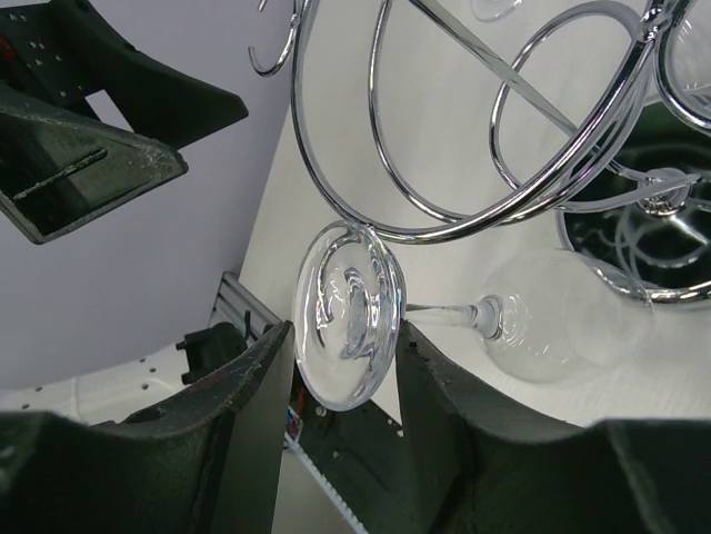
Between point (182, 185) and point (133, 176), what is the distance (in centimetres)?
57.2

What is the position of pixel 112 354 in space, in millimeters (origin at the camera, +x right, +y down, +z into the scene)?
(-421, 145, 749)

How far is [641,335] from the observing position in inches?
11.48

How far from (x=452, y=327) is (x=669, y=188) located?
0.204 metres

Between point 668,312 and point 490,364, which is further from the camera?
point 490,364

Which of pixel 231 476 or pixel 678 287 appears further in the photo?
pixel 678 287

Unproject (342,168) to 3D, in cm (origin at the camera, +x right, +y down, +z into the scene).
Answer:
(-1.7, -13.6, 58.3)

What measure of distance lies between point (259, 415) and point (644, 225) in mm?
298

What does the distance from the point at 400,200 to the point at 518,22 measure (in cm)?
20.4

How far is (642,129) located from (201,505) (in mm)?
351

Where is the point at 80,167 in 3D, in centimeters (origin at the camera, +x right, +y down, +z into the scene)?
(-12.4, -4.7, 19.5)

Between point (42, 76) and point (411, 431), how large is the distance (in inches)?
10.40

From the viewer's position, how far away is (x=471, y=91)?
43.5 centimetres

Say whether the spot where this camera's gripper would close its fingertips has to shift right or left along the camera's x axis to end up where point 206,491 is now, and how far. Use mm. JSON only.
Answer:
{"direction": "left", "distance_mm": 16}

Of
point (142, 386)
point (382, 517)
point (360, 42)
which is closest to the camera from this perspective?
point (382, 517)

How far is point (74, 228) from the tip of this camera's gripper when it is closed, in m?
0.154

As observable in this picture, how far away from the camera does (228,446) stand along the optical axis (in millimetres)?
67

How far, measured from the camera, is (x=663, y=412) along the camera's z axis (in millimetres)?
276

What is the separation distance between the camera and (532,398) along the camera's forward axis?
0.342m

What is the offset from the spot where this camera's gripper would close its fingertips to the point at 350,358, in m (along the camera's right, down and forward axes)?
(0.002, 0.011, 0.006)

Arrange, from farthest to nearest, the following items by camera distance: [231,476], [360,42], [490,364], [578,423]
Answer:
[360,42] → [490,364] → [578,423] → [231,476]

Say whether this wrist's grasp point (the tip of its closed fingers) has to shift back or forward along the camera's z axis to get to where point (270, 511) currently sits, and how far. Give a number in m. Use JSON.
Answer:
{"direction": "back", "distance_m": 0.045}

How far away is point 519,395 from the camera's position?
351 mm

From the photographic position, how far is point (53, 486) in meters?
0.033

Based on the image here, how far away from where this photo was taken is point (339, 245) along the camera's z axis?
16.4cm

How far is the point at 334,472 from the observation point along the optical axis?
49.5 centimetres

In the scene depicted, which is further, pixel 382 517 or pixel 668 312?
pixel 382 517
